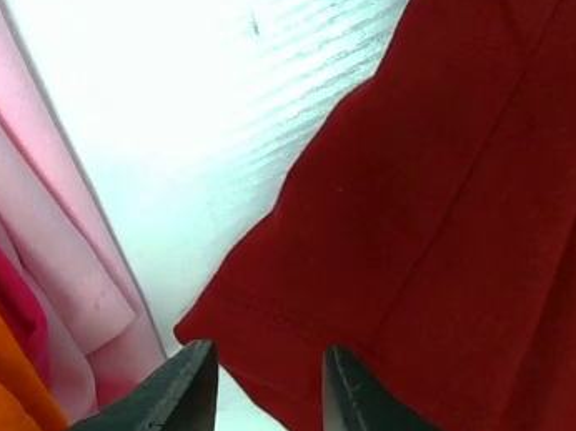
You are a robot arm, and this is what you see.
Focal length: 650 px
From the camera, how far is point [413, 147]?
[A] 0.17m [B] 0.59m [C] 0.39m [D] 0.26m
[A] 0.17m

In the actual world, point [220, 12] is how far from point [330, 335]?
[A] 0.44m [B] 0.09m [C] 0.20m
[B] 0.09m

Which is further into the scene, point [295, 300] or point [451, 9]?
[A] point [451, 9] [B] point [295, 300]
[B] point [295, 300]

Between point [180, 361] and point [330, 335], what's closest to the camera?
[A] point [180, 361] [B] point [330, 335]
[A] point [180, 361]

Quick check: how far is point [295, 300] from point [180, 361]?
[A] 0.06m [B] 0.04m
[A] 0.06m

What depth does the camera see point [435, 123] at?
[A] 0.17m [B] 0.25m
[A] 0.17m

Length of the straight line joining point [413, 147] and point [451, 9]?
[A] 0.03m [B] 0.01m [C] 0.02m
[A] 0.03m

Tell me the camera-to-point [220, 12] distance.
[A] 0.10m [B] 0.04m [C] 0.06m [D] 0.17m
[D] 0.17m

